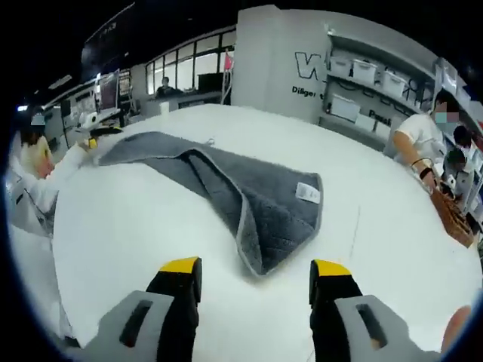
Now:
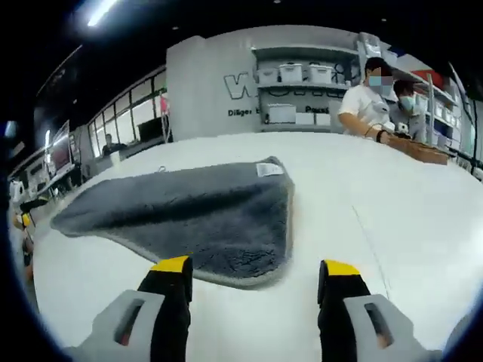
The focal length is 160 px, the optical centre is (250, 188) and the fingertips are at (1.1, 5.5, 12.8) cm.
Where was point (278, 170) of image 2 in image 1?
[316, 198]
